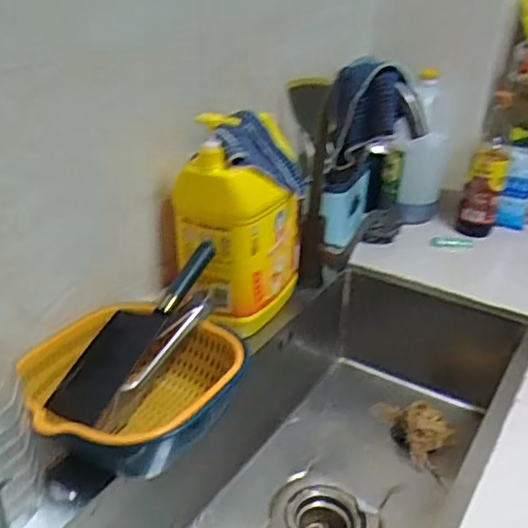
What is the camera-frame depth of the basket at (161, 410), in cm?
70.6
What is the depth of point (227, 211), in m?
0.804
